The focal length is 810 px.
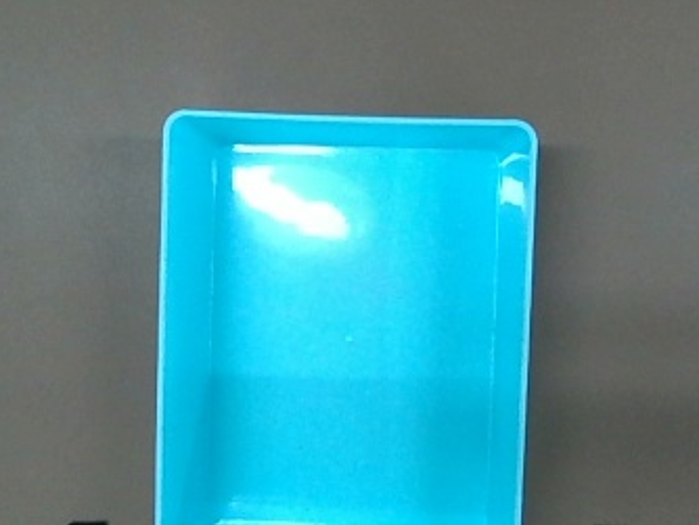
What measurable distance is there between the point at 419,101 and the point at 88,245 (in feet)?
0.916

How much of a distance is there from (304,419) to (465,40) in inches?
12.52

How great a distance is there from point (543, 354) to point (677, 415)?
116 mm

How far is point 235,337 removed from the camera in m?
0.636

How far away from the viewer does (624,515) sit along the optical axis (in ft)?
2.041

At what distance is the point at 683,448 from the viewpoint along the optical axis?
617 mm

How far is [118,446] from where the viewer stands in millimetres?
646

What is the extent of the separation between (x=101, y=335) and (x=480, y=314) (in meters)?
0.295

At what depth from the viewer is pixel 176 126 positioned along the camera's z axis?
1.784ft

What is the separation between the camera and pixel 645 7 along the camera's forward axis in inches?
23.95

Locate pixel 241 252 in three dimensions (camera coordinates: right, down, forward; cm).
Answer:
(-8.2, -0.8, 63.3)

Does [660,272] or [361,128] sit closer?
[361,128]

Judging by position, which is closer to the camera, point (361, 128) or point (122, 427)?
point (361, 128)

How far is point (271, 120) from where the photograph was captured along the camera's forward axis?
537mm

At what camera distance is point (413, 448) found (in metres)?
0.631

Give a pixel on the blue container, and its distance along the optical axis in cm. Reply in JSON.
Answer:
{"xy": [189, 362], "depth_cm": 58.9}

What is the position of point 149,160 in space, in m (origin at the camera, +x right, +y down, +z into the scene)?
(-0.153, -0.079, 0.637)
